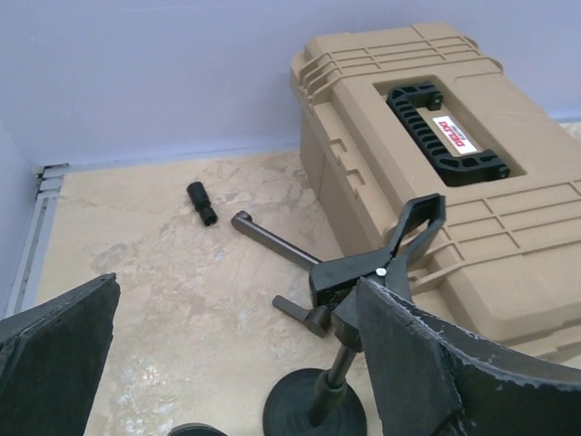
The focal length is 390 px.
Question: depth of the dark rod at (242,222)
(Unit: cm) Reply in plain English.
Answer: Maybe 56.3 centimetres.

